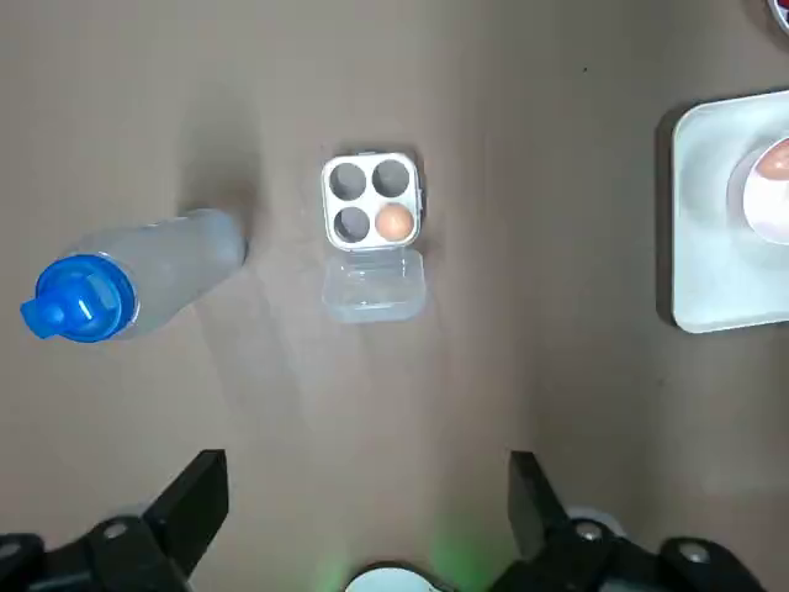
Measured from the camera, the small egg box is 20.7 inches away.
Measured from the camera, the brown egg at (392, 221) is 19.9 inches away.
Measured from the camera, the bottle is 13.6 inches away.
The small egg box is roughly 4.2 inches across.
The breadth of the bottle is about 3.5 inches.
